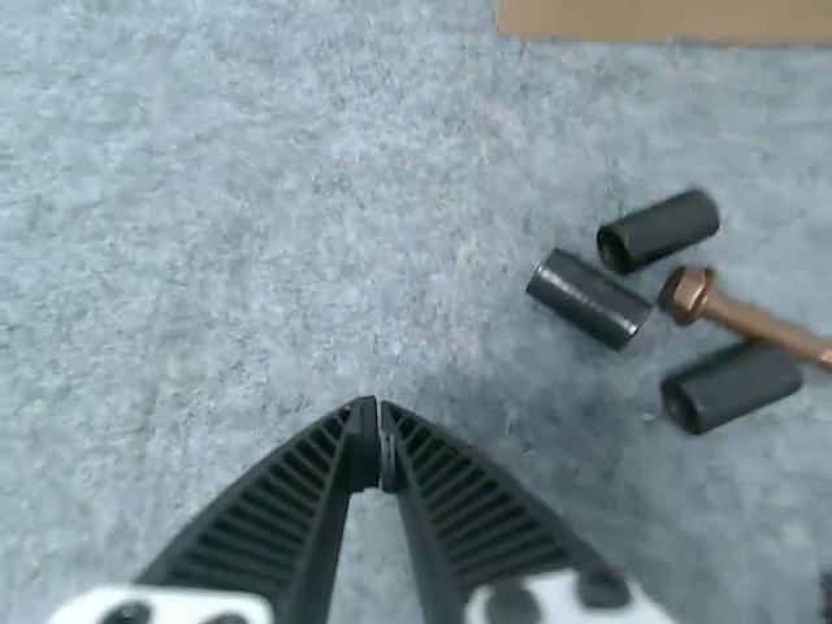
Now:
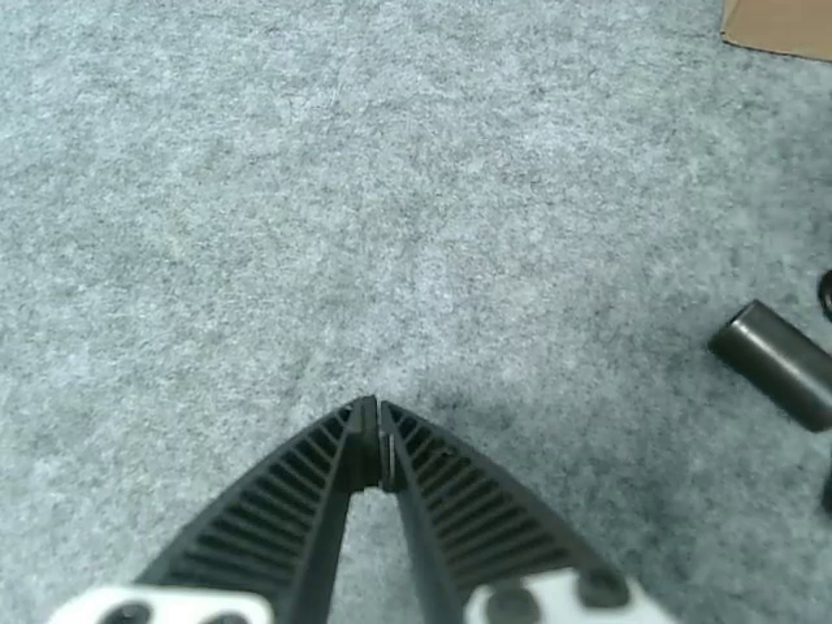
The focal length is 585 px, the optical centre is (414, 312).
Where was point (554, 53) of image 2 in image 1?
[349, 62]
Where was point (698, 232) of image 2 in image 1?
[492, 208]
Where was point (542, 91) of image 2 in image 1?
[343, 101]
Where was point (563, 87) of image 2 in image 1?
[361, 95]
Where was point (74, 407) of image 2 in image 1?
out of view
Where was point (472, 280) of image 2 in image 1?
[299, 287]
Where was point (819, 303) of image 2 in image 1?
[599, 256]
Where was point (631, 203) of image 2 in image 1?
[433, 192]
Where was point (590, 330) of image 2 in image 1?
[410, 314]
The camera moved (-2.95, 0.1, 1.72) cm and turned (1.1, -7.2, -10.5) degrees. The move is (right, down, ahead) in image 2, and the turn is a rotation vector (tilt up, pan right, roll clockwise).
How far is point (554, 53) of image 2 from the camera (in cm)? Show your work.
In image 1: (349, 62)
Lens distortion: small
Corrected for the turn = (349, 62) rotated by (-1.1, 7.2, 10.5) degrees = (468, 75)
Disparity in x = 468 - 554 = -86 px
Pixels from centre = 468 - 414 = 54 px
Depth = (focal length * move right - pixels from centre * move ahead) / disparity = (585 * (-2.95) - 54 * 1.72) / (-86) = (-1725.75 - 92.88) / (-86) = -1818.63 / (-86) = 21.1 cm
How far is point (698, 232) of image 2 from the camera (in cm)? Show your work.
In image 1: (492, 208)
Lens distortion: small
Corrected for the turn = (492, 208) rotated by (-1.1, 7.2, 10.5) degrees = (585, 240)
Disparity in x = 585 - 698 = -113 px
Pixels from centre = 585 - 414 = 171 px
Depth = (focal length * move right - pixels from centre * move ahead) / disparity = (585 * (-2.95) - 171 * 1.72) / (-113) = (-1725.75 - 294.12) / (-113) = -2019.87 / (-113) = 17.9 cm
